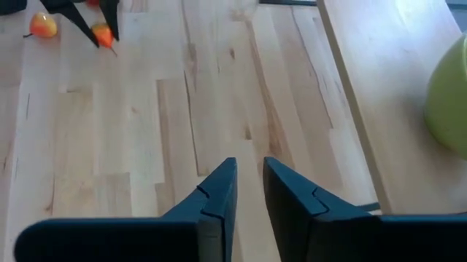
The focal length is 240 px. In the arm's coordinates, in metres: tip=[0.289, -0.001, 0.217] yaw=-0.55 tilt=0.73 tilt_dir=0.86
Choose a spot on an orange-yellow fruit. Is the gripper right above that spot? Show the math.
Orange-yellow fruit: pixel (42, 25)
Going straight down, the gripper lands at: (214, 201)
Error right in the picture ≈ -0.251 m
Error up in the picture ≈ 0.230 m
Picture right, in the arm's axes = (cos(yaw), sin(yaw)) = (cos(-0.55), sin(-0.55)) = (0.853, -0.523)
Picture up, in the arm's axes = (-sin(yaw), cos(yaw)) = (0.523, 0.853)
Move = error right × picture right + error up × picture up = -0.251 × (0.853, -0.523) + 0.230 × (0.523, 0.853) = (-0.094, 0.327) m
Target = tip + move = (0.289, -0.001) + (-0.094, 0.327) = (0.195, 0.326) m
Length of the move = √((-0.094)² + 0.327²) = 0.340 m
Lined up (within 0.02 m)? 0.340 ≥ 0.02, so no
